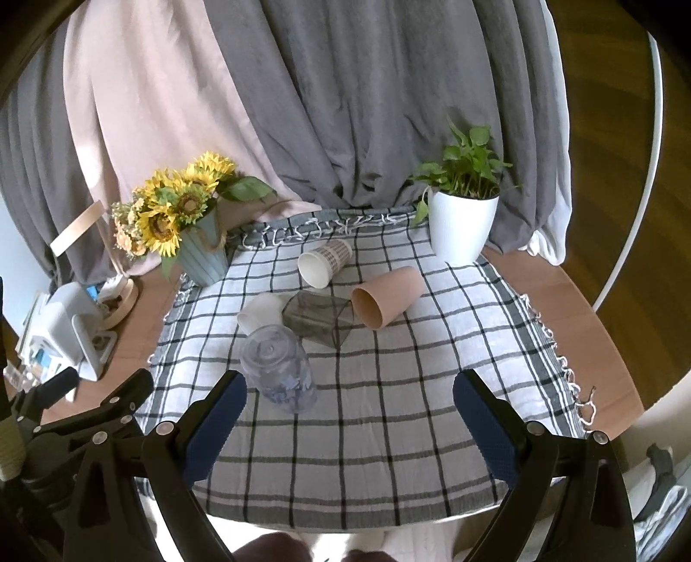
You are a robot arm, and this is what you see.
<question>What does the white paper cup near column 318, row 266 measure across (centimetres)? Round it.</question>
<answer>roughly 6 centimetres</answer>
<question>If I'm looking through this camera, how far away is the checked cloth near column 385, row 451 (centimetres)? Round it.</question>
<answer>roughly 28 centimetres</answer>
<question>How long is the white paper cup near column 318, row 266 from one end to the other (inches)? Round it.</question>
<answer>roughly 4 inches</answer>
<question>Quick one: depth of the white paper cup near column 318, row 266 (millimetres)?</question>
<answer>roughly 464 millimetres</answer>
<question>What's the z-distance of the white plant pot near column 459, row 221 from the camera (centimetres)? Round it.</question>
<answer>roughly 43 centimetres</answer>
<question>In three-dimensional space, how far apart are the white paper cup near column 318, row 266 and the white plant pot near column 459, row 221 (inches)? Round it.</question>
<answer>roughly 10 inches</answer>
